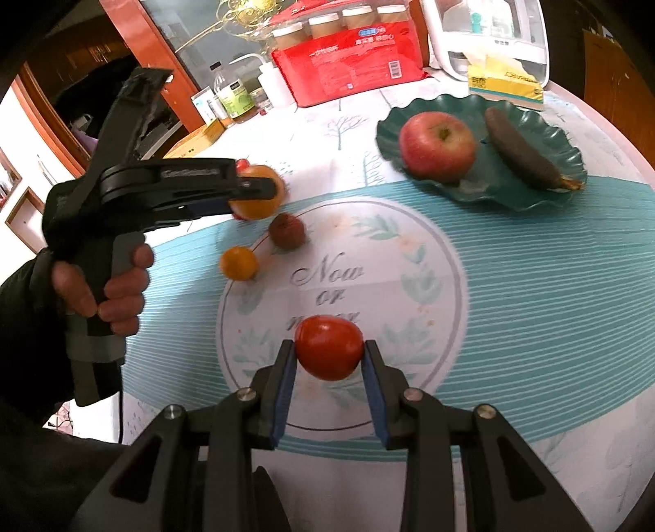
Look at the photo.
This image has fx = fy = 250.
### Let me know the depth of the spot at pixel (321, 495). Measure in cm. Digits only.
11.0

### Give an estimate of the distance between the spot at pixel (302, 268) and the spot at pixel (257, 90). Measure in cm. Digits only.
58.3

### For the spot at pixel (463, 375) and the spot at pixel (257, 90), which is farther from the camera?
spot at pixel (257, 90)

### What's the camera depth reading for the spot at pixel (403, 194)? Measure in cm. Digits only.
21.1

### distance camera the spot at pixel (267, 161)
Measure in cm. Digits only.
33.7

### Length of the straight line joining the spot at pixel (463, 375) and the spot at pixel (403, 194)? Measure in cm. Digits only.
16.0

